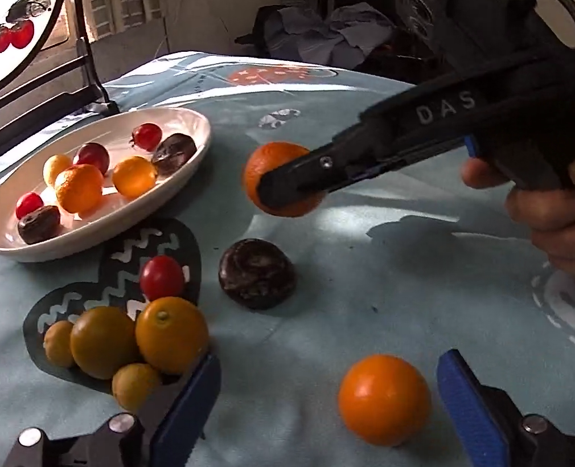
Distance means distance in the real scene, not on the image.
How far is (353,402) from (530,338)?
0.111 metres

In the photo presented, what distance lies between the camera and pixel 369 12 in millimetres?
1178

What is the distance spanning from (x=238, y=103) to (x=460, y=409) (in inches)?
15.84

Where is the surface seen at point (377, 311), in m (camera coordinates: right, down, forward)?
(0.049, 0.042, 0.183)

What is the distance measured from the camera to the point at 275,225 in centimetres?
24.3

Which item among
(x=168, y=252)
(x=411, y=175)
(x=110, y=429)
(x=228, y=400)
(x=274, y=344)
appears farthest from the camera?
(x=411, y=175)

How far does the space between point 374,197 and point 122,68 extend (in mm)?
1156

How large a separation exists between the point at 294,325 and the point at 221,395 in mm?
54

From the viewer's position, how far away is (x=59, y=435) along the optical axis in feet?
0.435

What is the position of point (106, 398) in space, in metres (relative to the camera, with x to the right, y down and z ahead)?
(-0.098, 0.084, 0.152)

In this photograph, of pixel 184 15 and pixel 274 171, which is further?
pixel 184 15

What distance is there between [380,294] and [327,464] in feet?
0.326

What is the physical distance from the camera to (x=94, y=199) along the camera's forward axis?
265 millimetres

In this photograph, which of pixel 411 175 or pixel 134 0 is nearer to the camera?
pixel 411 175

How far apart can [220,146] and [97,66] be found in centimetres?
98.7

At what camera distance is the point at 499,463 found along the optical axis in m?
0.054

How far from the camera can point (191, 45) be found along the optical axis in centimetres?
118.1

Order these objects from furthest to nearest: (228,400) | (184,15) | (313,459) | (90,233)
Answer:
(184,15) → (90,233) → (228,400) → (313,459)

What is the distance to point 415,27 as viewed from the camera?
17.7cm

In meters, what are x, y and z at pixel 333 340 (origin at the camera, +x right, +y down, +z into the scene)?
(0.023, 0.054, 0.172)

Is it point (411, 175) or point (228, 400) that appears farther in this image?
point (411, 175)

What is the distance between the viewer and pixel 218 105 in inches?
16.24

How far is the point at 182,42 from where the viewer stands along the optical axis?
1.145 metres
